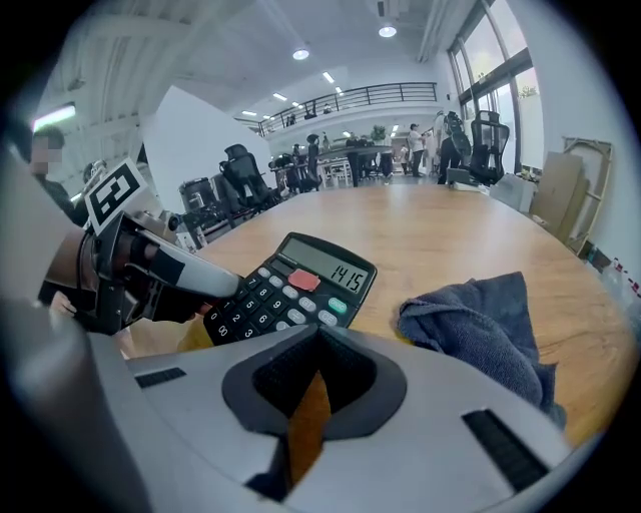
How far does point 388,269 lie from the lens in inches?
7.56

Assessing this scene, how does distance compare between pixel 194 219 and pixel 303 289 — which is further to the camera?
pixel 194 219

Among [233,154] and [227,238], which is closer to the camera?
[227,238]

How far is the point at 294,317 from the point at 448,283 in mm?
175

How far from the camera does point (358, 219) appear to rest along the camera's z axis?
14.64 inches

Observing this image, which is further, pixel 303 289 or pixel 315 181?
pixel 315 181

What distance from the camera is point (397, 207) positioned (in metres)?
0.408

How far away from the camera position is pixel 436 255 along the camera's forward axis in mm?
193

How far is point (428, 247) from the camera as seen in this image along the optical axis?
214 millimetres

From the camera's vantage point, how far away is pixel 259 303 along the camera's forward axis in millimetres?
124

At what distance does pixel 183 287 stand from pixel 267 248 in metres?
0.223

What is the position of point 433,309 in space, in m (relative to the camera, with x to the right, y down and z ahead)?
(0.085, 0.044, 0.096)

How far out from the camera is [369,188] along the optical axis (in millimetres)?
747

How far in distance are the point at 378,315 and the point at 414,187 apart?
0.741m

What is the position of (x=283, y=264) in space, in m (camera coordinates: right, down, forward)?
(-0.040, 0.013, 0.156)

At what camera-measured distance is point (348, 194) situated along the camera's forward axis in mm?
676

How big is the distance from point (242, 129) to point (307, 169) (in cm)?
317.2

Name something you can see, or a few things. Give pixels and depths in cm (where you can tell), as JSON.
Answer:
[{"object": "crumpled dark blue cloth", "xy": [481, 326]}, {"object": "light wooden bench", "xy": [451, 221], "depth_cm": 27.8}]
